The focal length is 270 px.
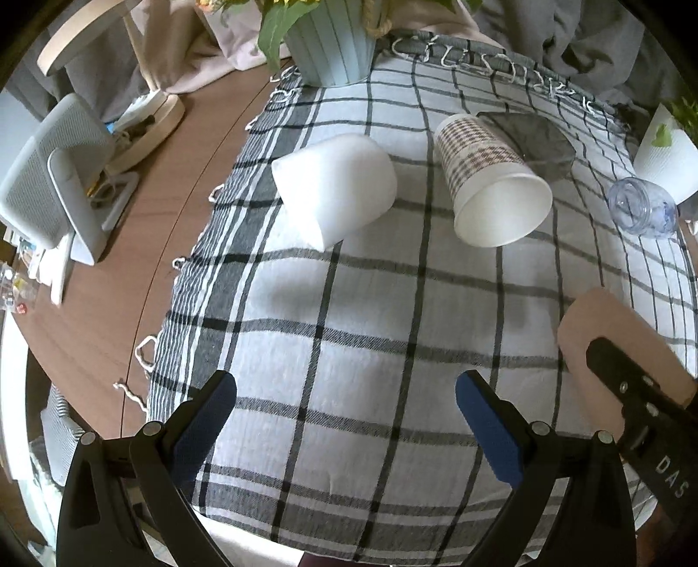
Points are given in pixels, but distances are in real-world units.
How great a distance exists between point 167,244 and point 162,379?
12.7cm

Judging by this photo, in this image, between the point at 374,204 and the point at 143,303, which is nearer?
the point at 374,204

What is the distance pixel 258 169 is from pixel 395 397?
222 millimetres

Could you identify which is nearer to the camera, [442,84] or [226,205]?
[226,205]

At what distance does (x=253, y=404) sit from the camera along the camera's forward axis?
0.522 feet

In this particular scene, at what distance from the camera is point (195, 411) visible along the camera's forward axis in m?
0.07

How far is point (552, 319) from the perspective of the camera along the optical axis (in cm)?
15.6

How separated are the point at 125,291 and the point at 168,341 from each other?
9.4cm

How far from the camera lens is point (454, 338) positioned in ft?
0.53

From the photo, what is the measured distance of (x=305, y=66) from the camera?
240mm

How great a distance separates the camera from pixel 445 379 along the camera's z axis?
0.15 meters

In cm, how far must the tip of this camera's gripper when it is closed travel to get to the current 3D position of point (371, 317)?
4.8

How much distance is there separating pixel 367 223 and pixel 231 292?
0.360 ft

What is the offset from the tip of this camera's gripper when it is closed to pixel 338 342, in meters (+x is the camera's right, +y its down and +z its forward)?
(-0.004, -0.005, 0.037)

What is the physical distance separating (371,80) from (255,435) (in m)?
0.40

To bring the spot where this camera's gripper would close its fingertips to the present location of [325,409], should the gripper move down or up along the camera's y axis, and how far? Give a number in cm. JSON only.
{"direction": "down", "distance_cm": 3.5}

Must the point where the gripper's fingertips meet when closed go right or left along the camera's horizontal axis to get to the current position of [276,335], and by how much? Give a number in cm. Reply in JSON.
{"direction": "left", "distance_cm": 4.6}

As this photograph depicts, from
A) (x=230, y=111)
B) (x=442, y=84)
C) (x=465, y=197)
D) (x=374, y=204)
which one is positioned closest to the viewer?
(x=465, y=197)

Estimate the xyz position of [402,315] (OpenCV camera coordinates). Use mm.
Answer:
(36, 13, 169)

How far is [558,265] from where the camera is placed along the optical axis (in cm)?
16.8

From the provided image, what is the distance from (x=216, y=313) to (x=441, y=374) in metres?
0.16

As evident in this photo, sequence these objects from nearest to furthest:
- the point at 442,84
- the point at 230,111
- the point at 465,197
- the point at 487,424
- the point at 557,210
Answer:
the point at 487,424 → the point at 465,197 → the point at 557,210 → the point at 442,84 → the point at 230,111

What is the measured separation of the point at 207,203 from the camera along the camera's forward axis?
0.22 m

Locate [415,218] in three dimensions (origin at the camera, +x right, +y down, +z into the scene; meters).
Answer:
(0.053, -0.058, 0.191)

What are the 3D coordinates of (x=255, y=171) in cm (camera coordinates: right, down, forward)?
(-8.4, -11.6, 22.2)

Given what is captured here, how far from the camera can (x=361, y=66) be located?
0.804 feet

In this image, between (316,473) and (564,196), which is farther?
(564,196)
